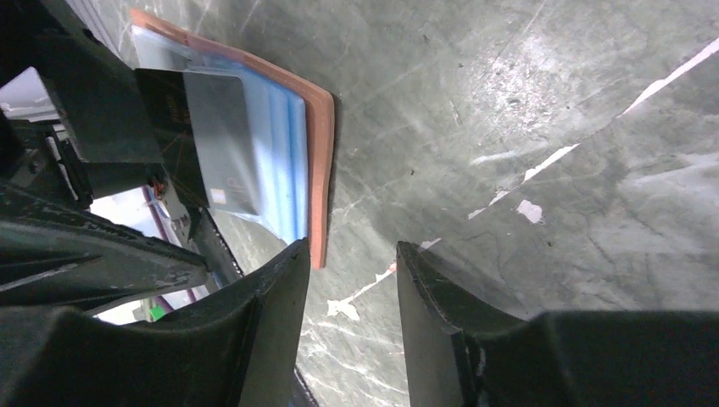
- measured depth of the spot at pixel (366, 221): 16.5 cm
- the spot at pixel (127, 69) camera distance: 18.2 cm
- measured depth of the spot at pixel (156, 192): 39.3 cm
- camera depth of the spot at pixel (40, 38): 15.9 cm
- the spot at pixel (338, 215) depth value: 17.9 cm
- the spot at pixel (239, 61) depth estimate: 17.8 cm
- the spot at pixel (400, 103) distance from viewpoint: 12.8 cm
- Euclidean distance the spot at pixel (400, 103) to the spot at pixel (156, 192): 35.7 cm
